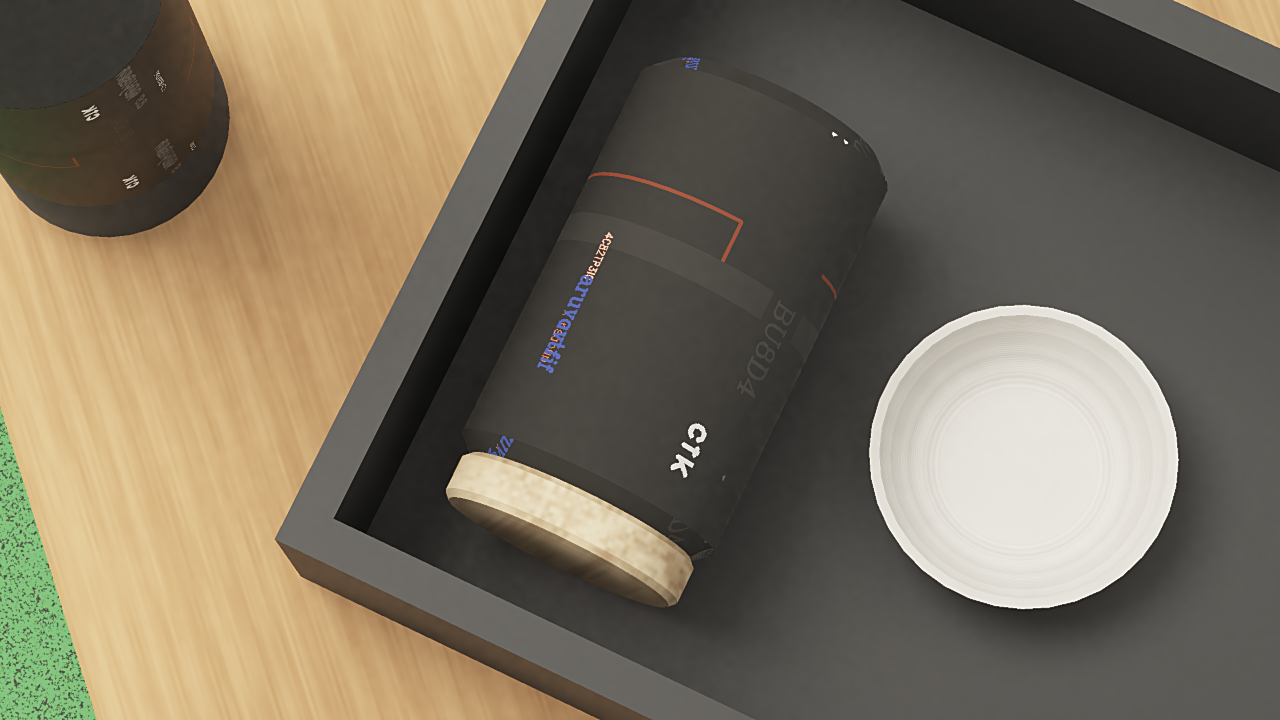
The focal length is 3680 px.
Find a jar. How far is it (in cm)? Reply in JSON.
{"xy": [667, 328], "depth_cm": 106.5}
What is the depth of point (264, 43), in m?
1.173
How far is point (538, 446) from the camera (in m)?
1.061
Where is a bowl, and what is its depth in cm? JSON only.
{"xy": [1023, 456], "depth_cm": 113.7}
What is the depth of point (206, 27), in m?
1.175
